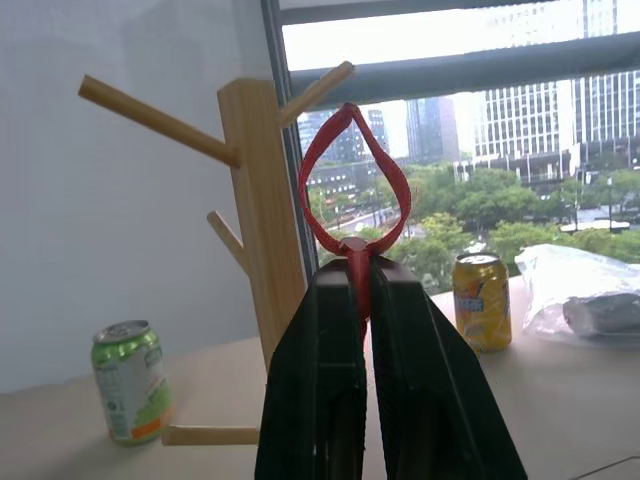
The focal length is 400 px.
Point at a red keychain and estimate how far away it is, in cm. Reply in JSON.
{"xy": [352, 247], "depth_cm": 10.0}
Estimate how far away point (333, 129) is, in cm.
12.1
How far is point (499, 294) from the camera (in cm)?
45.1
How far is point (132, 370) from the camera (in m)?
0.374
